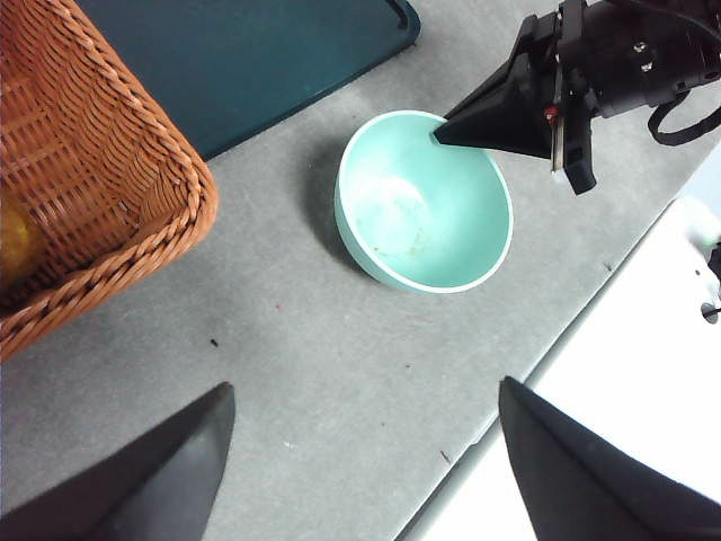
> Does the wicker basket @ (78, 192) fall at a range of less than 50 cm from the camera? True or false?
True
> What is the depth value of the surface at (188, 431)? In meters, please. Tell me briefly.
The camera is separated from the surface at (188, 431) by 0.096 m.
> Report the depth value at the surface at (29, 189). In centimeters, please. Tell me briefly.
The z-distance from the camera to the surface at (29, 189) is 27.6 cm.
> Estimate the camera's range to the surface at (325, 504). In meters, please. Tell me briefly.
The z-distance from the camera to the surface at (325, 504) is 0.289 m.
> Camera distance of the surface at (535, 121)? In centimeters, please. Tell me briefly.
The depth of the surface at (535, 121) is 29.9 cm.
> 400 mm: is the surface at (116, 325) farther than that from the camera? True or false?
False
